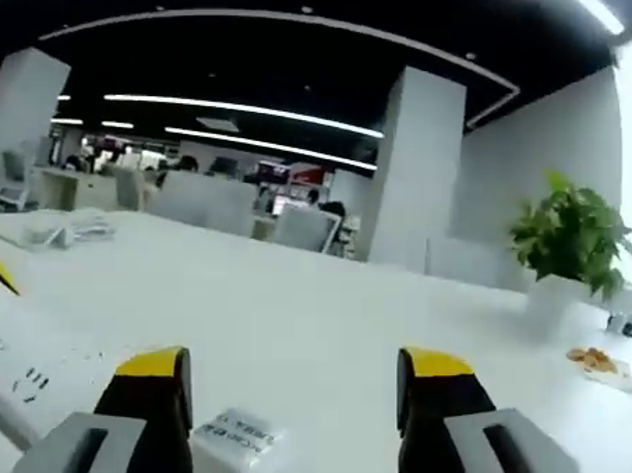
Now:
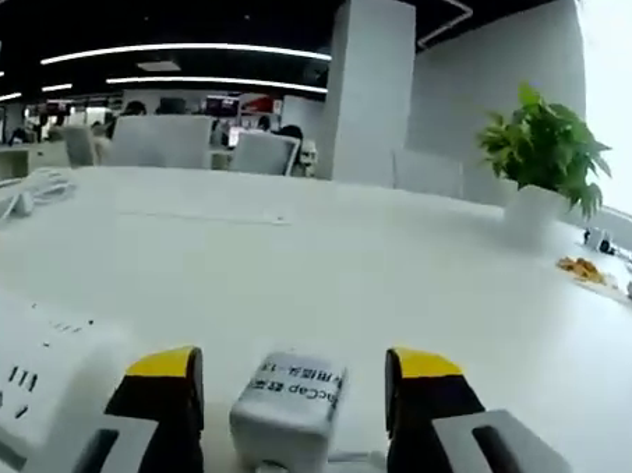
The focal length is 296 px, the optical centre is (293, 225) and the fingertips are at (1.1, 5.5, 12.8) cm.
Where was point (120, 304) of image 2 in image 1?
[136, 341]
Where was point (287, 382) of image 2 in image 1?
[229, 430]
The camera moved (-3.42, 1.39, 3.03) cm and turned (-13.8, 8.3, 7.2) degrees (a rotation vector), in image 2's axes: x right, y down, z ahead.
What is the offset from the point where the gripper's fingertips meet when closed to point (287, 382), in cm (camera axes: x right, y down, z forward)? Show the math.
Same point in image 1: (229, 430)
Lens distortion: too large to triangulate
Depth by eye: about 9.8 cm
Right of the camera: about -0.2 cm
Down from the camera: about 5.7 cm
Offset = (right, down, depth) - fingertips = (-0.2, 5.7, 9.8) - (1.1, 5.5, 12.8) = (-1.3, 0.2, -3.0) cm
If I closed now, would that point be between the fingertips? maybe
